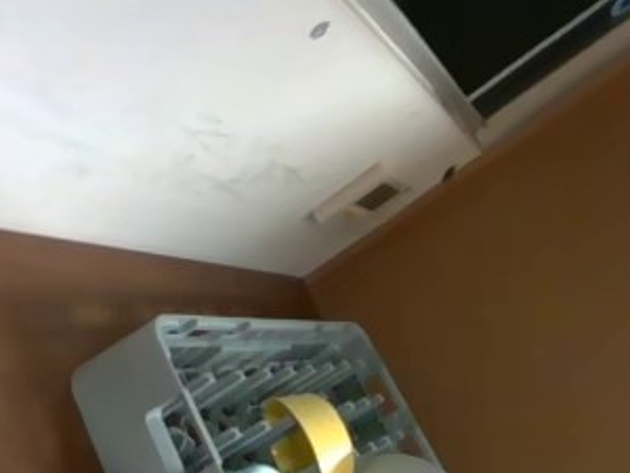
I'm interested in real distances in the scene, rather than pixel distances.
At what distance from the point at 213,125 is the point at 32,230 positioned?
205 millimetres

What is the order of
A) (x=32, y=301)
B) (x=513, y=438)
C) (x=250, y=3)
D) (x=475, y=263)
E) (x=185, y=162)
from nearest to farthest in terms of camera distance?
(x=250, y=3) < (x=32, y=301) < (x=185, y=162) < (x=513, y=438) < (x=475, y=263)

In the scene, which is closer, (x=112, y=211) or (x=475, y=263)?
(x=112, y=211)

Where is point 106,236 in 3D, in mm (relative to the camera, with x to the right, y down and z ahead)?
(-230, 0, 737)

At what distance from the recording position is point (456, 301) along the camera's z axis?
1.08 meters

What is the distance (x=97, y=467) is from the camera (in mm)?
543

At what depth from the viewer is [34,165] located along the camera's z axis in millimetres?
570

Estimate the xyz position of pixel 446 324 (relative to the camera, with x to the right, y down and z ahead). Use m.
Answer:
(0.203, 0.139, 1.080)

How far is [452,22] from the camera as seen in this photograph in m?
0.81

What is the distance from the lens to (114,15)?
48.0 cm

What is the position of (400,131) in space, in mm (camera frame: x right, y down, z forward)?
(105, -131, 881)

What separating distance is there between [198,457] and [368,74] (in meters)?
0.42

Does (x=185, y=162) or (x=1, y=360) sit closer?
(x=1, y=360)

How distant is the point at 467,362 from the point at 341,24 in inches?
23.98

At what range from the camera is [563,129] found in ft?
3.49

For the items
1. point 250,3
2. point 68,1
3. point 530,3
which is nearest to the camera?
point 68,1

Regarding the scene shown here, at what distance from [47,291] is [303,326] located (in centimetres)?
31.1

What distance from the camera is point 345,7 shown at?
0.61 m

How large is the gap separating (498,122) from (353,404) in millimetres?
537

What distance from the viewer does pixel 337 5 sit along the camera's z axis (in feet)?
1.97

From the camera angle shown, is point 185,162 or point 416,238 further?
point 416,238

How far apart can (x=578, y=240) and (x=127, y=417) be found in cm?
72.9

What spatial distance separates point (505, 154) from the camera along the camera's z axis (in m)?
1.10
